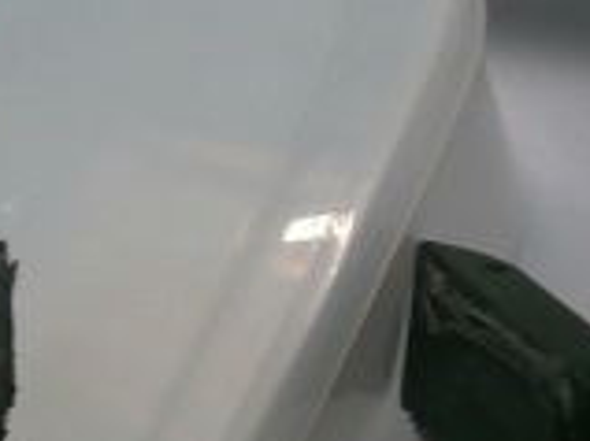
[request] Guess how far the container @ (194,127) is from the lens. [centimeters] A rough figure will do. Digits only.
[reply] 11
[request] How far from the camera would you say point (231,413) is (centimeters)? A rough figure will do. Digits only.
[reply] 9
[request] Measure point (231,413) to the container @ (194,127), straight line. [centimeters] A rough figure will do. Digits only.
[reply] 4
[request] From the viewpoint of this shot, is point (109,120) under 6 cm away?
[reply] No
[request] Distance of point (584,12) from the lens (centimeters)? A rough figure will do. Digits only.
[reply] 17
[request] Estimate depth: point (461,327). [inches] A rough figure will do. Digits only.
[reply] 3
